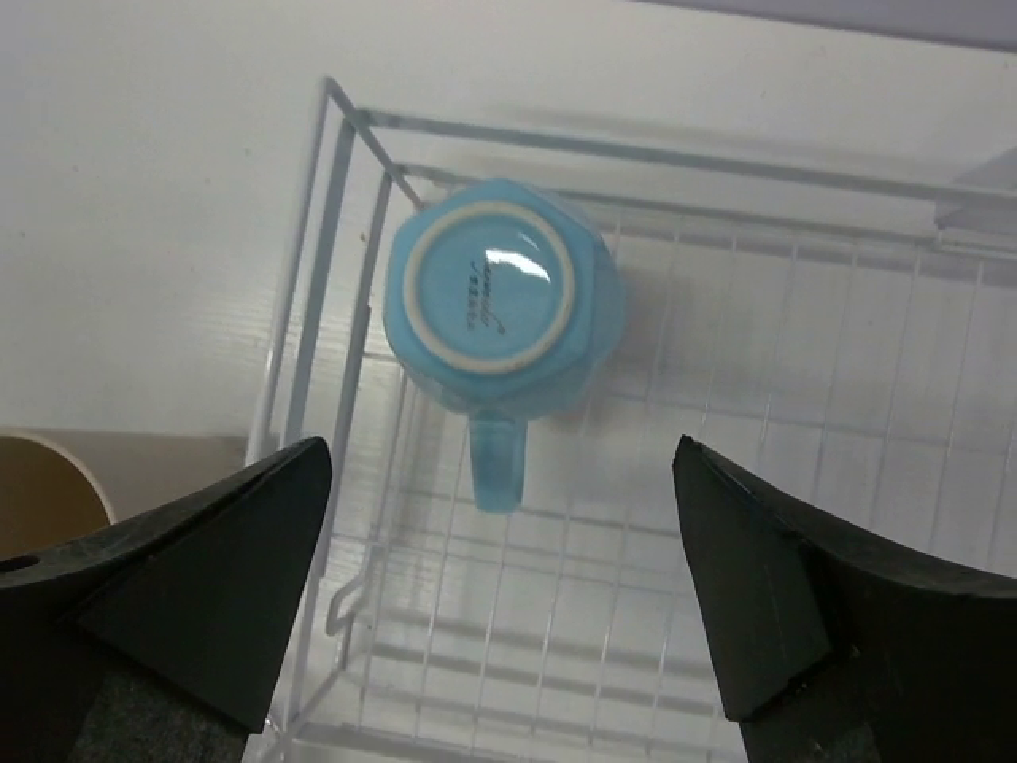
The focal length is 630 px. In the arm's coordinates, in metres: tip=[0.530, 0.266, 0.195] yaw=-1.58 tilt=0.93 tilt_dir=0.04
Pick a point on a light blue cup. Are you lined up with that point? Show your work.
Light blue cup: at (502, 290)
Going straight down, the gripper lands at: (518, 442)
Offset right in the picture: about 0.000 m
Offset up in the picture: about 0.043 m
Picture right, in the arm's axes = (cos(yaw), sin(yaw)) = (cos(-1.58), sin(-1.58)) = (-0.009, -1.000)
Picture up, in the arm's axes = (-sin(yaw), cos(yaw)) = (1.000, -0.009)
Move = offset right * picture right + offset up * picture up = 0.000 * (-0.009, -1.000) + 0.043 * (1.000, -0.009) = (0.043, 0.000) m
New position = tip + move = (0.530, 0.266) + (0.043, 0.000) = (0.573, 0.266) m
Distance to move = sqrt(0.043^2 + 0.000^2) = 0.043 m
Lined up (within 0.02 m)? 0.043 >= 0.02, so no
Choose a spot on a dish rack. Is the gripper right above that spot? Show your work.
Dish rack: at (838, 353)
Going straight down, the gripper lands at: (518, 442)
Offset right in the picture: about 0.152 m
Offset up in the picture: about 0.039 m
Picture right, in the arm's axes = (cos(yaw), sin(yaw)) = (cos(-1.58), sin(-1.58)) = (-0.009, -1.000)
Picture up, in the arm's axes = (-sin(yaw), cos(yaw)) = (1.000, -0.009)
Move = offset right * picture right + offset up * picture up = 0.152 * (-0.009, -1.000) + 0.039 * (1.000, -0.009) = (0.038, -0.152) m
New position = tip + move = (0.530, 0.266) + (0.038, -0.152) = (0.568, 0.114) m
Distance to move = sqrt(0.038^2 + (-0.152)^2) = 0.157 m
Lined up (within 0.02 m)? 0.157 >= 0.02, so no
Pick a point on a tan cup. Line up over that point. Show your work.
Tan cup: at (69, 484)
Going straight down, the gripper lands at: (518, 442)
Offset right in the picture: about -0.196 m
Offset up in the picture: about -0.021 m
Picture right, in the arm's axes = (cos(yaw), sin(yaw)) = (cos(-1.58), sin(-1.58)) = (-0.009, -1.000)
Picture up, in the arm's axes = (-sin(yaw), cos(yaw)) = (1.000, -0.009)
Move = offset right * picture right + offset up * picture up = -0.196 * (-0.009, -1.000) + (-0.021) * (1.000, -0.009) = (-0.019, 0.196) m
New position = tip + move = (0.530, 0.266) + (-0.019, 0.196) = (0.511, 0.462) m
Distance to move = sqrt((-0.019)^2 + 0.196^2) = 0.197 m
Lined up already (within 0.02 m)? 0.197 >= 0.02, so no
